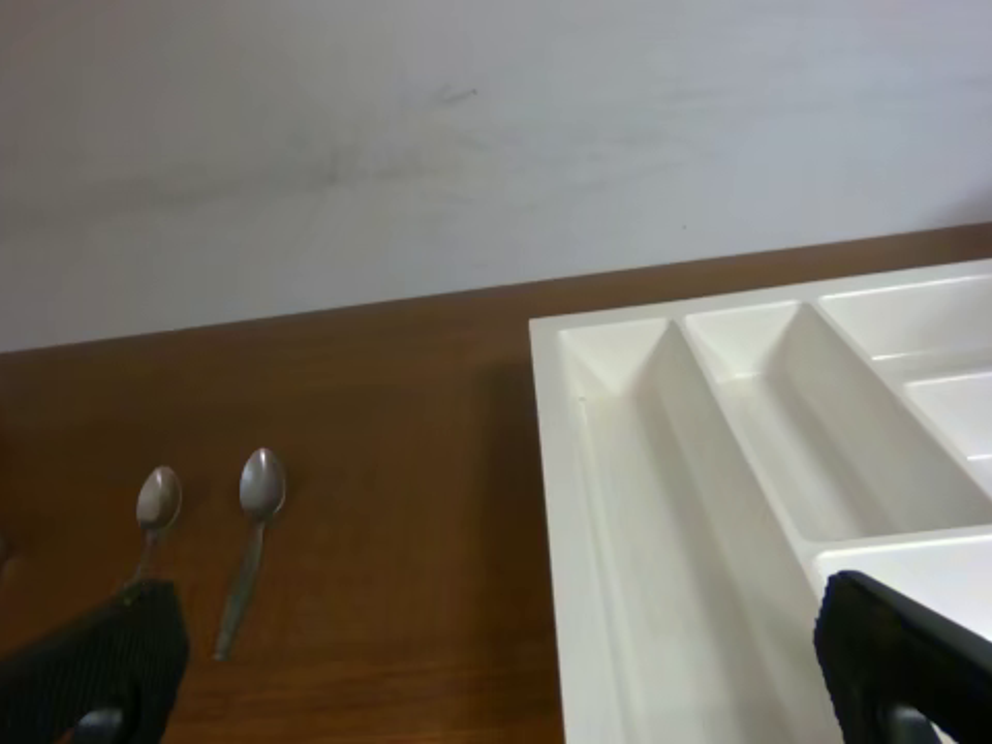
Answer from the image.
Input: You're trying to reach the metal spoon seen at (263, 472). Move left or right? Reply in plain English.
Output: To reach the metal spoon seen at (263, 472), the hand has to go left.
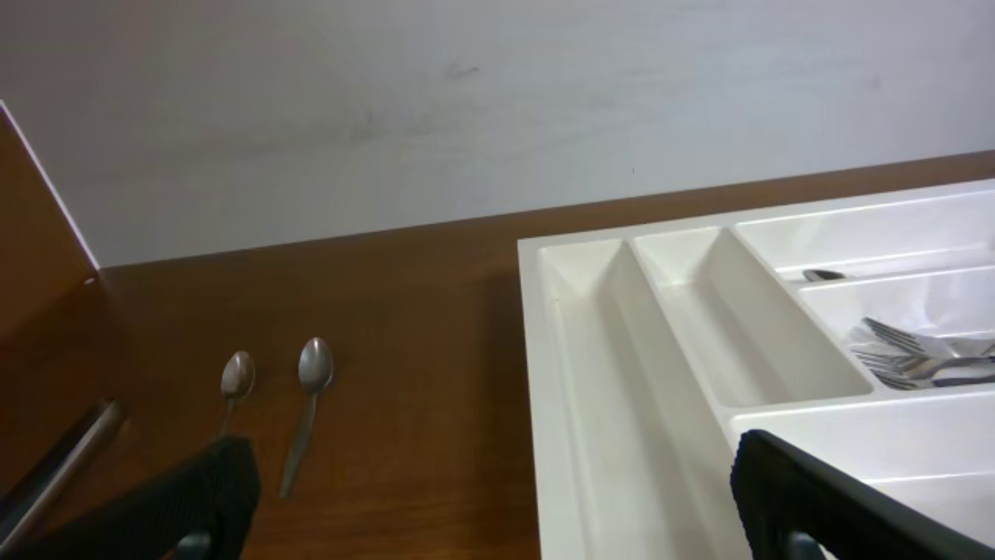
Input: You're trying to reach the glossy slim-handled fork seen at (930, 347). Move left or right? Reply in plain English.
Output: To reach the glossy slim-handled fork seen at (930, 347), the hand has to go right.
